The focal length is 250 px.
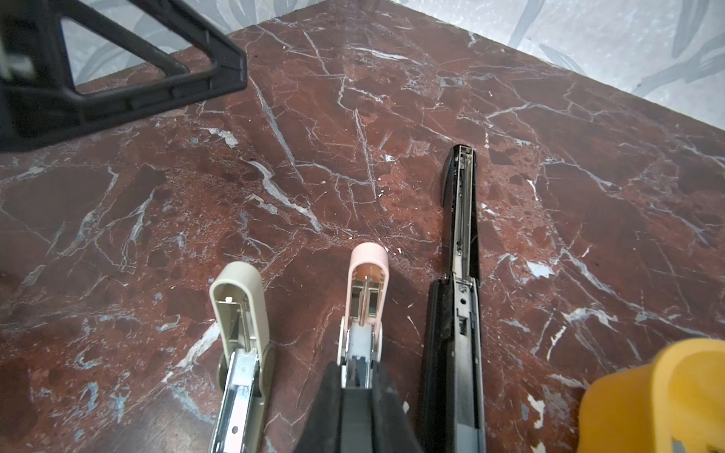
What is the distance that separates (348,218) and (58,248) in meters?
0.24

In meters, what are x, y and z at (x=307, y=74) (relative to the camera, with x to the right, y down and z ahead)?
(-0.066, -0.209, 0.371)

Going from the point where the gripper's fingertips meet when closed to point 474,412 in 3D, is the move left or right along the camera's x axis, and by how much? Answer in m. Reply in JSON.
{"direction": "right", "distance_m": 0.068}

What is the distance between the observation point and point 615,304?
0.21m

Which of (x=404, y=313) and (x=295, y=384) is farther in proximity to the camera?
(x=404, y=313)

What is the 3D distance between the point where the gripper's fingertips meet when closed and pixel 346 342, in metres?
0.07

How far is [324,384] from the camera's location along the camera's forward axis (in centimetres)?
8.1

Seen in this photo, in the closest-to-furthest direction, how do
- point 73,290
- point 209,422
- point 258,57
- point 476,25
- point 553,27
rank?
point 209,422 < point 73,290 < point 258,57 < point 553,27 < point 476,25

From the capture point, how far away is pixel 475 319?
168mm

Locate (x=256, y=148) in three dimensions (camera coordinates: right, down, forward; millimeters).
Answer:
(-107, -83, 285)

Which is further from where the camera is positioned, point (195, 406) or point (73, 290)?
point (73, 290)

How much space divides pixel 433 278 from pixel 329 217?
10.5 centimetres

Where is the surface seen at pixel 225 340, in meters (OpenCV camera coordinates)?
(-0.074, 0.061, 0.148)

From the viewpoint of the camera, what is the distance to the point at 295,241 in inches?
8.86

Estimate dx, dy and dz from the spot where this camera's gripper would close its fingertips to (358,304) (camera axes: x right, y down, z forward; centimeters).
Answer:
(0.4, -0.5, 6.9)

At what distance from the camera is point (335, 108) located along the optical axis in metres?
0.33

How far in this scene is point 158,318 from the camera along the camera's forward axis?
187 mm

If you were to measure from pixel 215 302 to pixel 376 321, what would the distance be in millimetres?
93

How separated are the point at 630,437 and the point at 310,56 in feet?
1.60

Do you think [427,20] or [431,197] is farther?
[427,20]

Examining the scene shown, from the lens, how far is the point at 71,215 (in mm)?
230

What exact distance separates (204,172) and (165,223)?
6.2 centimetres

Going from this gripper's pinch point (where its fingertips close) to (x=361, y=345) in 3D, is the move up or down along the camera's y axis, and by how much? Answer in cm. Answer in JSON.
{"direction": "down", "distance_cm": 2.0}

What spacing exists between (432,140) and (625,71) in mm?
367

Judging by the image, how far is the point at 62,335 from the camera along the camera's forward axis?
0.18 meters

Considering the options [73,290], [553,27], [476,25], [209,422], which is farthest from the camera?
[476,25]

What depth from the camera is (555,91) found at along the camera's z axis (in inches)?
14.62
